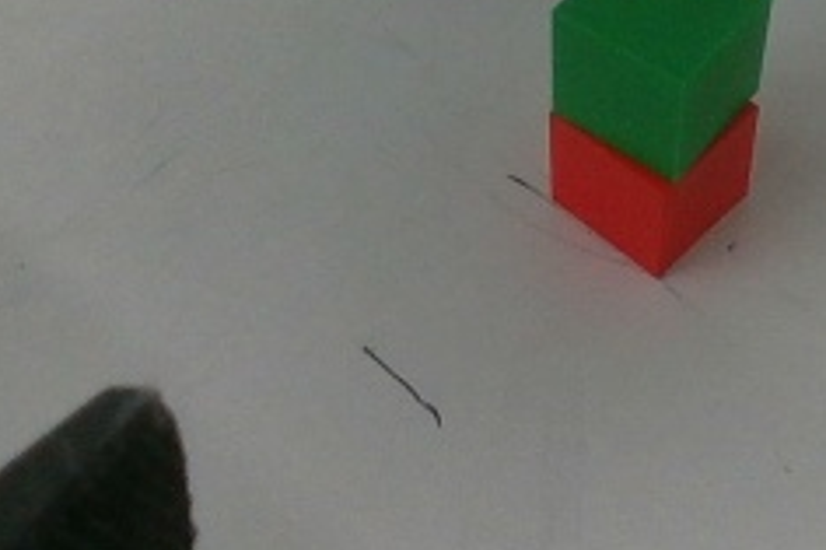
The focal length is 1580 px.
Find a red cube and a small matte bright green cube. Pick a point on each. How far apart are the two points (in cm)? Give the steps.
Red cube: at (649, 211), depth ≈ 52.5 cm
Small matte bright green cube: at (666, 19), depth ≈ 48.3 cm
Gap in the image plane ≈ 6.2 cm
Depth gap = 52.5 − 48.3 = 4.2 cm
Total distance = √(gap in the image plane² + depth gap²) = √(6.2² + 4.2²) = 7.5 cm
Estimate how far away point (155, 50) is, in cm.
60.6
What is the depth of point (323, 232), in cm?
55.2
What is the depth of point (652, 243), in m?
0.533
